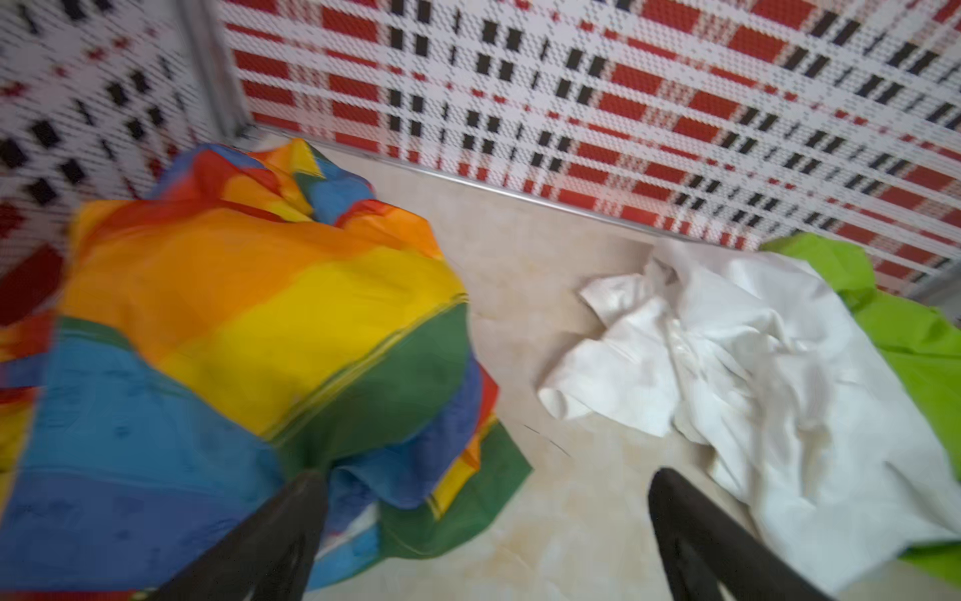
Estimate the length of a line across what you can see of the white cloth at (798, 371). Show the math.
Physical size ≈ 18.9 cm
Edge pixels: (724, 487), (842, 304)
Size in pixels = √((842 − 724)² + (487 − 304)²) = 218 px
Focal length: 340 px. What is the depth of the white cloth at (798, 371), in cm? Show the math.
Distance from the camera = focal length × physical size / size in pixels = 340 × 18.9 / 218 = 29.5 cm
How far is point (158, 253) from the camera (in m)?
0.160
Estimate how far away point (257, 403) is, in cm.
16.7
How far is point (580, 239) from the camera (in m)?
0.490
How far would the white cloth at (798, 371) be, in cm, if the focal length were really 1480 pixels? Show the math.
Distance from the camera = focal length × physical size / size in pixels = 1480 × 18.9 / 218 = 128.3 cm
